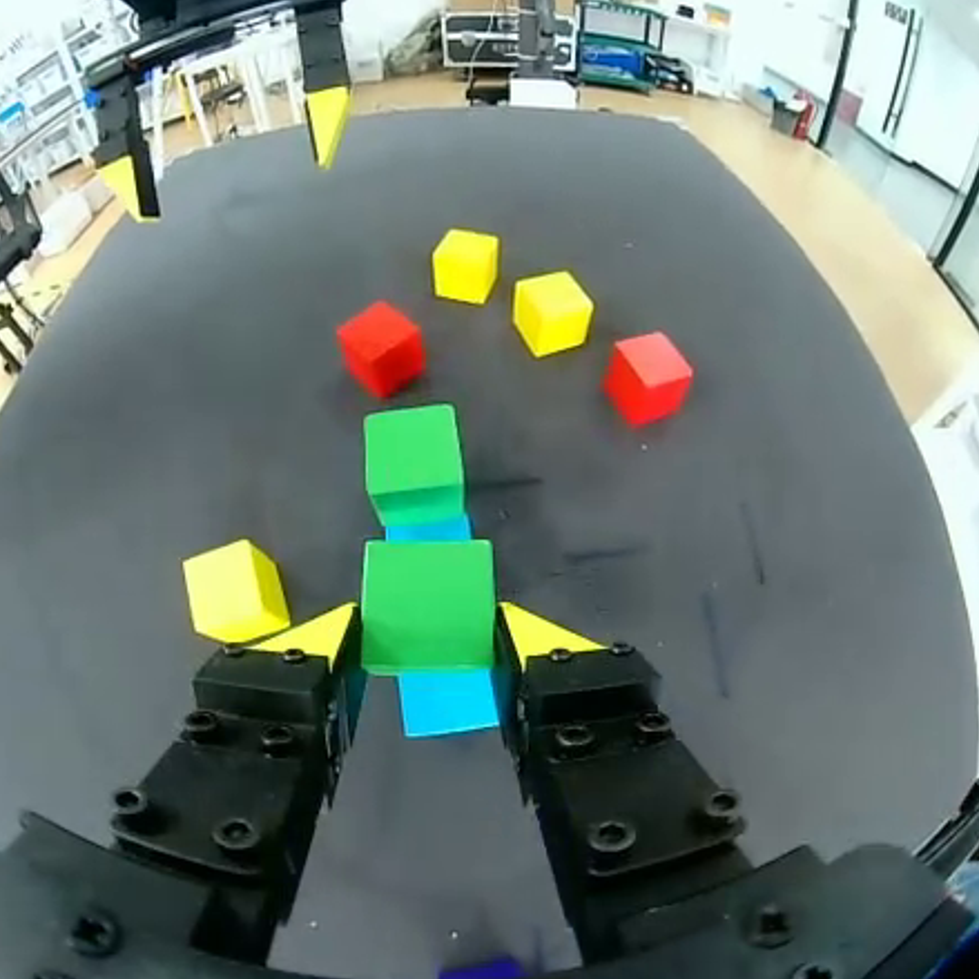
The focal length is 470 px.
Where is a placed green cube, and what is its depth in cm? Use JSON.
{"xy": [413, 462], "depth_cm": 14.7}
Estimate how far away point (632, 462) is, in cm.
20.9
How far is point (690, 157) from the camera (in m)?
0.40
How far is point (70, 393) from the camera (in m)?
0.26
